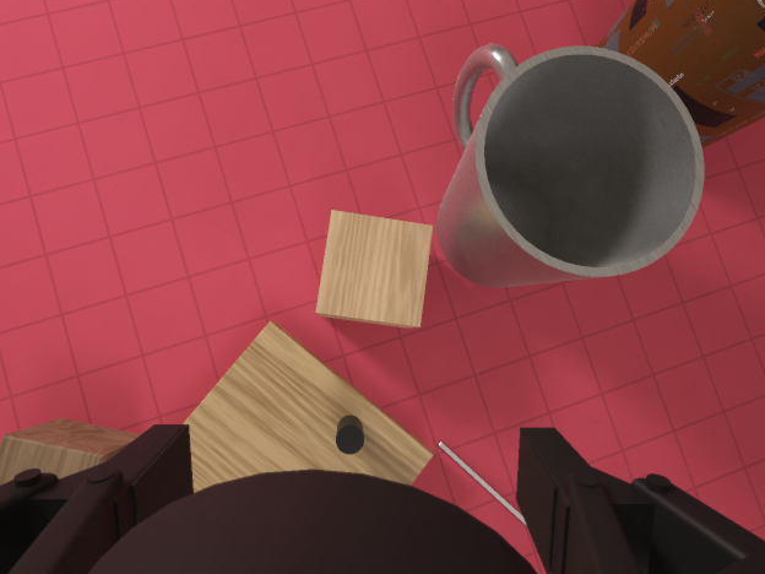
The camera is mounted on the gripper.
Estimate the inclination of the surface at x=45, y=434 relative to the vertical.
0 deg.
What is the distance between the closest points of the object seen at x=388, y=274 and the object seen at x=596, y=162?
0.9 cm.
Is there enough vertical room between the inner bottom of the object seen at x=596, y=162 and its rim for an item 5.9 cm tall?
Yes.
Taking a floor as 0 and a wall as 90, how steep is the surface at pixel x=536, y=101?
87 deg.
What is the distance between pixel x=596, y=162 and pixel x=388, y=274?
11.9 cm.
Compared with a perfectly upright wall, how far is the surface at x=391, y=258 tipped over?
90 deg.
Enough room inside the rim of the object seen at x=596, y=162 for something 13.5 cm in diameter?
No.
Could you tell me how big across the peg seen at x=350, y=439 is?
1.4 cm.
